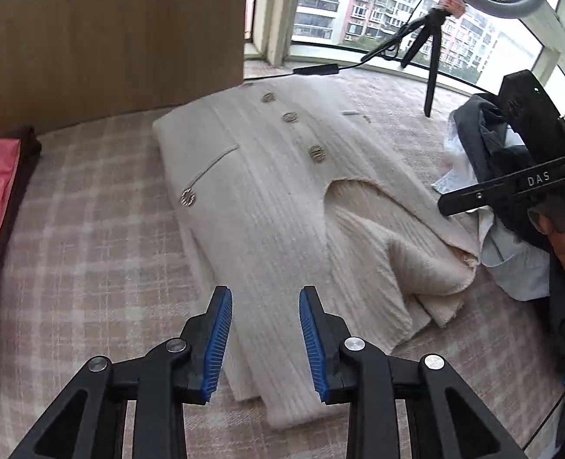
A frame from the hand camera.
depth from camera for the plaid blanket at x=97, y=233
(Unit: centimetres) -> Approximately 16.3 cm
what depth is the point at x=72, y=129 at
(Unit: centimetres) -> Approximately 21.3 cm
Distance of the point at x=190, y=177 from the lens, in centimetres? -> Approximately 17.0 cm
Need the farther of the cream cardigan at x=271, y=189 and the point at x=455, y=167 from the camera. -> The point at x=455, y=167
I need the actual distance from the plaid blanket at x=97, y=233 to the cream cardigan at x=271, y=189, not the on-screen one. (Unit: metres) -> Approximately 0.132 m
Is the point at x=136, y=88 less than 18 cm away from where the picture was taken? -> No
